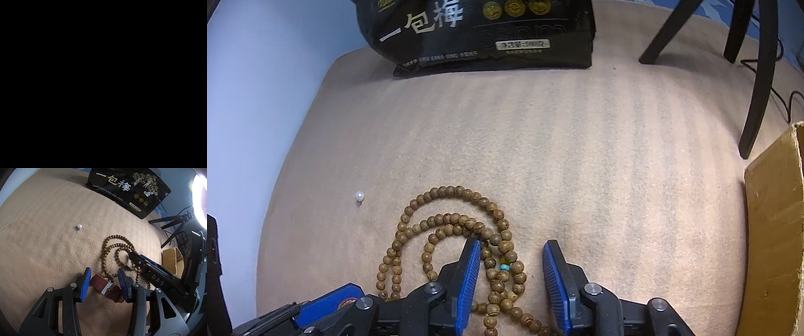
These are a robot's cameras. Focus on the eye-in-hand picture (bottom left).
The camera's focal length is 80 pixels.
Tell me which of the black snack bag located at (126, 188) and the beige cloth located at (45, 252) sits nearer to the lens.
The beige cloth
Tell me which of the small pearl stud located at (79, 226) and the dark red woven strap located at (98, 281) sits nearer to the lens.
The dark red woven strap
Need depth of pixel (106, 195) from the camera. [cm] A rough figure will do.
Approx. 21 centimetres
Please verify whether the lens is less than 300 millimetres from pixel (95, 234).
Yep
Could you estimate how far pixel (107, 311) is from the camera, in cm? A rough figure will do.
Approx. 12 centimetres
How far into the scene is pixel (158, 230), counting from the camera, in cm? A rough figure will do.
Approx. 30 centimetres
